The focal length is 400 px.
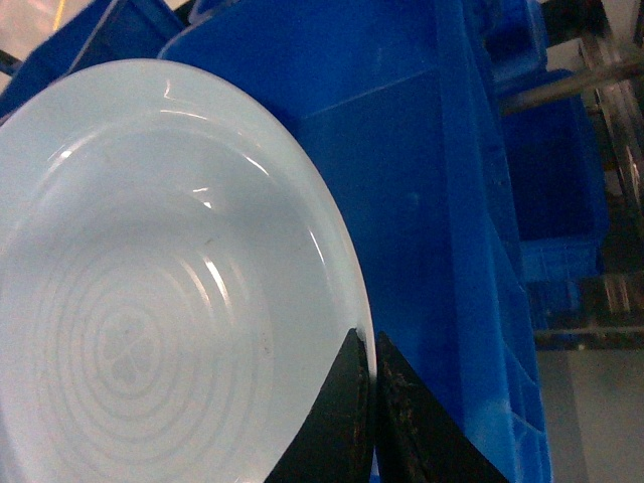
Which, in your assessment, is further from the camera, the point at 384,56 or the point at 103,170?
the point at 384,56

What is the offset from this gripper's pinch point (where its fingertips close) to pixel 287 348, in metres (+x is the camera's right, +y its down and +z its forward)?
(-0.021, 0.005, 0.012)

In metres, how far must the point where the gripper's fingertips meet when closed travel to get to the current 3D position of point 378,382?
0.02

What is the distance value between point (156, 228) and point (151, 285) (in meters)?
0.02

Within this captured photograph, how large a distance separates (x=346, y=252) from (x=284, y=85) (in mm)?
444

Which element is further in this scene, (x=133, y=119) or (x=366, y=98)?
(x=366, y=98)

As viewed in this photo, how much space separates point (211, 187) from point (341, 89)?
0.40 meters

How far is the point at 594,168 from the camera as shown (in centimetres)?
65.0

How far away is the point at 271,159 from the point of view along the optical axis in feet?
0.36

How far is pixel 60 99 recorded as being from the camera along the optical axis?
0.432ft

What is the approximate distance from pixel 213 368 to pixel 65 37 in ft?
3.72

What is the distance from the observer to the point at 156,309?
0.432ft

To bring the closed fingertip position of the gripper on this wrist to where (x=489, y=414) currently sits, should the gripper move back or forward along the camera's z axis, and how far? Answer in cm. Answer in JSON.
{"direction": "forward", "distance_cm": 3.0}

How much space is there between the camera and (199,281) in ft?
0.42

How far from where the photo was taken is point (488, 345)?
0.459 ft

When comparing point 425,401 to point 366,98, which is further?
point 366,98

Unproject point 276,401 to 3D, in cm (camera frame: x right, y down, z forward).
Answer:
(-1.5, 4.3, 11.3)

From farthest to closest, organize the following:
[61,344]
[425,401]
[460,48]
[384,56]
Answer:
[384,56]
[460,48]
[61,344]
[425,401]

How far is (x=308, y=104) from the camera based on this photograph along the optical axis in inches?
19.94

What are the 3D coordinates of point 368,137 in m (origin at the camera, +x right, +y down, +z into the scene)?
(0.044, -0.129, 0.455)

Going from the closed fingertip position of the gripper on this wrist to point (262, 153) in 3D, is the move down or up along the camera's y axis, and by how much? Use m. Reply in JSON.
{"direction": "up", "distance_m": 0.050}

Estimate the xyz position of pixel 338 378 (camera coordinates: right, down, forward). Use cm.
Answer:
(0.2, 2.5, 7.8)

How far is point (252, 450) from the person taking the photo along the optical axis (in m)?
0.12

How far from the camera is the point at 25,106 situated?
133mm

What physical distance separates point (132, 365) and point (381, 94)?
42.1cm

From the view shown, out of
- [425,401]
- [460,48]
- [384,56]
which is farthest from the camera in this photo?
[384,56]
